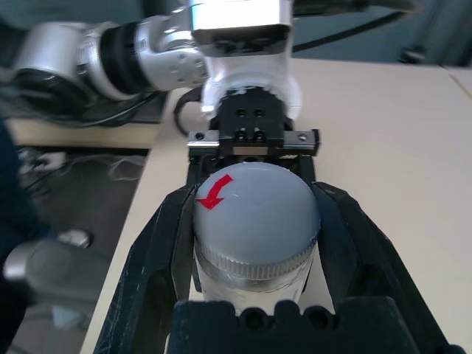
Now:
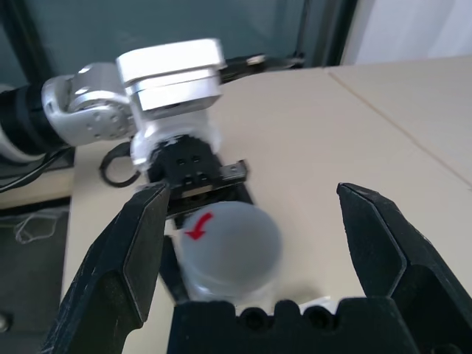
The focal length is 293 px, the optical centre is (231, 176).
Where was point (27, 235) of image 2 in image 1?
[118, 174]
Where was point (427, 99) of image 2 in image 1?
out of view
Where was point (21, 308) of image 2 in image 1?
[101, 233]
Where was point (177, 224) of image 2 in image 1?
hidden
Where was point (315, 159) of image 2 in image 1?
[403, 164]
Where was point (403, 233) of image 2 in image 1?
on the gripper
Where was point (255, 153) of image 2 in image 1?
[336, 142]
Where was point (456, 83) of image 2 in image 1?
out of view
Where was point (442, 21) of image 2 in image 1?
out of view
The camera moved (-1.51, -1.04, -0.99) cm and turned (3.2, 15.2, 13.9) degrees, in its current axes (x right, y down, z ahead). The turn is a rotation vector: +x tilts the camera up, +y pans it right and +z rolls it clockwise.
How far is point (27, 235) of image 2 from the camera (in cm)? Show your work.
Match in image 1: (118, 174)
Lens distortion: small
Corrected for the turn = (118, 174) rotated by (-3.2, -15.2, -13.9) degrees = (22, 233)
Disparity in x = 22 − 27 = -5 px, too small to triangulate
Depth ≈ 134.6 cm
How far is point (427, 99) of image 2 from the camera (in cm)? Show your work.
Match in image 1: out of view, so can't triangulate
Depth ≈ 67.3 cm
